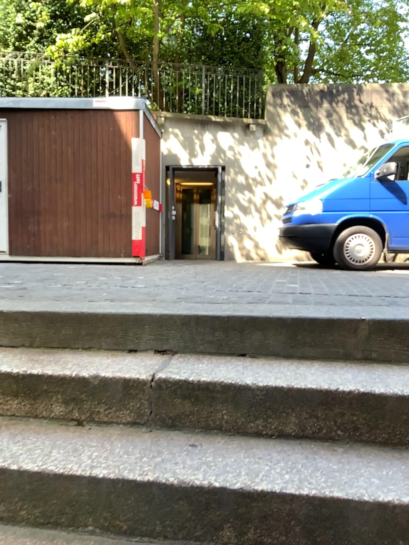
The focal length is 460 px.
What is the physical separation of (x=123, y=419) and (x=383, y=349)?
93 centimetres

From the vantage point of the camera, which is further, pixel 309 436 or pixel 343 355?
pixel 343 355

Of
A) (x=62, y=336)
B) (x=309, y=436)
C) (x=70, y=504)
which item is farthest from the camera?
(x=62, y=336)

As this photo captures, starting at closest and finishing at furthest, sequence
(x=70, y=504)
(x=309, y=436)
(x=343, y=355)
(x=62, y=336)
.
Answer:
(x=70, y=504), (x=309, y=436), (x=343, y=355), (x=62, y=336)

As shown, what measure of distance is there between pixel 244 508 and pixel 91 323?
3.16ft

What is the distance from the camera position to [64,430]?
1.46 m

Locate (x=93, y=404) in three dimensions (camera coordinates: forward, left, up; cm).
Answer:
(151, 37, -44)

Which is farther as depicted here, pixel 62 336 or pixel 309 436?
pixel 62 336

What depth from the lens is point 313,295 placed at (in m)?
2.16

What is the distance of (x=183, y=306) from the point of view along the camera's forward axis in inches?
76.8

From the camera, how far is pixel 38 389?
1542 millimetres

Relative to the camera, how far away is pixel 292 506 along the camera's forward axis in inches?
43.9

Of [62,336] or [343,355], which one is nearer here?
[343,355]

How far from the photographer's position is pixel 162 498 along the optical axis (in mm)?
1165

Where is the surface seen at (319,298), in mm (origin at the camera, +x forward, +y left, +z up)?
(2100, -523, -125)

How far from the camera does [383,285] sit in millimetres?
2414

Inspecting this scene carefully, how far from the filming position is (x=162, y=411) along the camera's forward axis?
58.1 inches

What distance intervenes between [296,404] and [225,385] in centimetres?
22

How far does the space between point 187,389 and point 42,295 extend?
3.80 ft

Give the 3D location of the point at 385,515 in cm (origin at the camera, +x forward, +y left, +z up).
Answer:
(107, -42, -57)

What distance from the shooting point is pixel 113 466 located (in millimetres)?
1235

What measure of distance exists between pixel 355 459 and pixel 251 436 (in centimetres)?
31

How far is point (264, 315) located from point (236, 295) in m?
0.54
